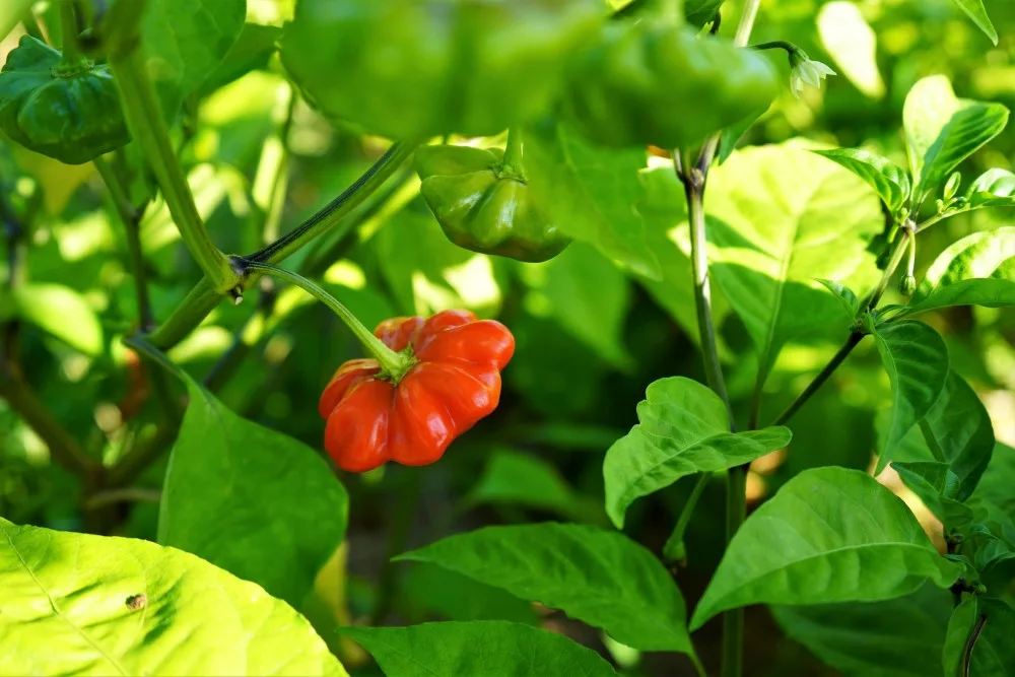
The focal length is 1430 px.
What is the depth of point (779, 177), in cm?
43.4
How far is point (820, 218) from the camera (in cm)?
42.5
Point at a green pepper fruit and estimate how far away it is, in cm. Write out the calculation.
Position in the image: (663, 85)
Edges: (565, 93), (776, 79)
Span in the image = sqrt((776 - 565)^2 + (93 - 79)^2) = 211 px
True span: about 3.9 cm
Depth = focal length * true span / span in the image = 1430 * 3.9 / 211 = 26.4 cm
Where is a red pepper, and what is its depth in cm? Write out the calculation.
Position in the image: (417, 394)
Edges: (328, 451), (506, 329)
Span in the image = sqrt((506 - 328)^2 + (451 - 329)^2) = 216 px
True span: about 5.9 cm
Depth = focal length * true span / span in the image = 1430 * 5.9 / 216 = 39.1 cm
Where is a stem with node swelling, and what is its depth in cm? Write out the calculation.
Position in the image: (279, 249)
Edges: (149, 342), (413, 147)
Span in the image = sqrt((413 - 149)^2 + (342 - 147)^2) = 328 px
True span: about 8.1 cm
Depth = focal length * true span / span in the image = 1430 * 8.1 / 328 = 35.3 cm
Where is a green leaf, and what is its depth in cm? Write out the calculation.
Position in the image: (573, 578)
Edges: (399, 555), (685, 612)
Span in the image = sqrt((685 - 399)^2 + (612 - 555)^2) = 292 px
True span: about 8.1 cm
Depth = focal length * true span / span in the image = 1430 * 8.1 / 292 = 39.7 cm
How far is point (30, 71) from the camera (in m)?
0.358
